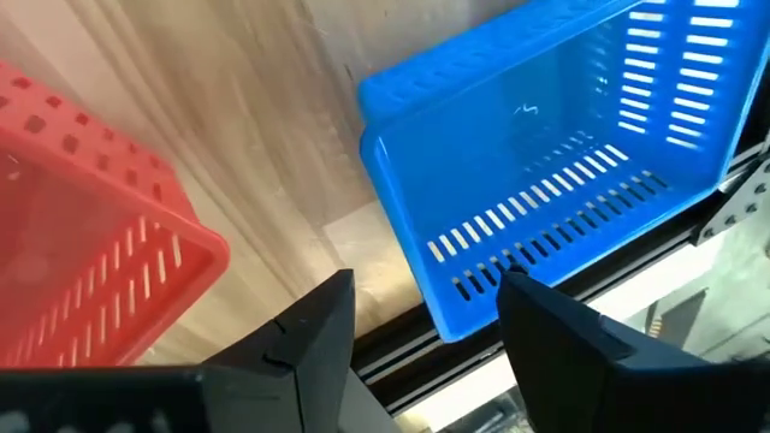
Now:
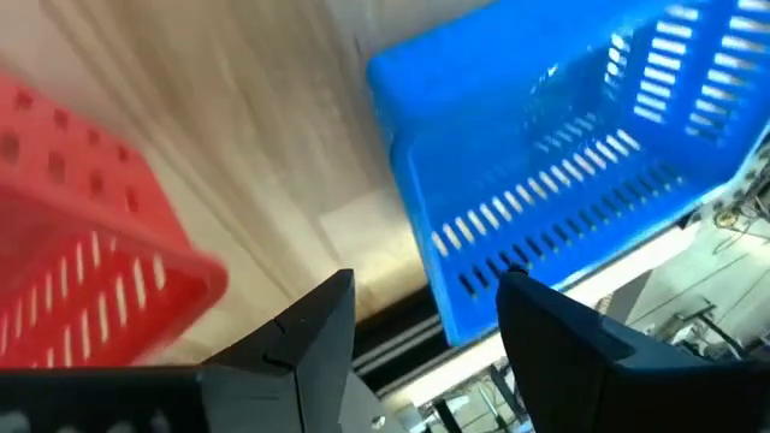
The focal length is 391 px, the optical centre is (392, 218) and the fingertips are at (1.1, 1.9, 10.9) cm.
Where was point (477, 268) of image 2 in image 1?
[472, 274]
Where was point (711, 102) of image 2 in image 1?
[686, 113]
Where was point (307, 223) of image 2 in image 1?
[312, 231]
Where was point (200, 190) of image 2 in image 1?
[217, 198]
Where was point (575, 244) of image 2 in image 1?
[567, 250]
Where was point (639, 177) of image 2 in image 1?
[628, 186]
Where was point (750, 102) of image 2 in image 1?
[720, 109]
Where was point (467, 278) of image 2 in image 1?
[462, 283]
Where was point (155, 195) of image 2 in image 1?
[174, 190]
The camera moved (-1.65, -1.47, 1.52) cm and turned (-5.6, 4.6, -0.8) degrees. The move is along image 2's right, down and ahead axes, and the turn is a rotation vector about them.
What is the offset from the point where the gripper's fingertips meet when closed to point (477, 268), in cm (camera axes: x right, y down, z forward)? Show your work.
Same point in image 1: (472, 274)
Lens distortion: small
With the camera's turn undone = (472, 274) rotated by (5.6, -4.6, 0.8) degrees = (439, 236)
Disparity in x = 439 - 477 = -38 px
Pixels from centre = 439 - 392 = 47 px
Depth = (focal length * move right - pixels from centre * move ahead) / disparity = (391 * (-1.65) - 47 * 1.52) / (-38) = (-645.15 - 71.44) / (-38) = -716.59 / (-38) = 18.9 cm
Right of the camera = (x - centre x) * depth / focal length = (477 - 392) * 18.9 / 391 = 4.1 cm
Down from the camera = (y - centre y) * depth / focal length = (268 - 218) * 18.9 / 391 = 2.4 cm
From the fingertips = (right, down, depth) - fingertips = (4.1, 2.4, 18.9) - (1.1, 1.9, 10.9) = (3.0, 0.5, 8.0) cm
Is that point where the fingertips would close? no
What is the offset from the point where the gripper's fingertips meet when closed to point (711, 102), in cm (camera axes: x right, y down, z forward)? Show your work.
Same point in image 1: (686, 113)
Lens distortion: small
With the camera's turn undone = (686, 113) rotated by (5.6, -4.6, 0.8) degrees = (649, 82)
Disparity in x = 649 - 711 = -62 px
Pixels from centre = 649 - 392 = 257 px
Depth = (focal length * move right - pixels from centre * move ahead) / disparity = (391 * (-1.65) - 257 * 1.52) / (-62) = (-645.15 - 390.64) / (-62) = -1035.79 / (-62) = 16.7 cm
Right of the camera ~ 13.8 cm
Down from the camera ~ -5.0 cm
From the fingertips = (right, down, depth) - fingertips = (13.8, -5.0, 16.7) - (1.1, 1.9, 10.9) = (12.7, -6.9, 5.8) cm
Is that point where the fingertips would close? no
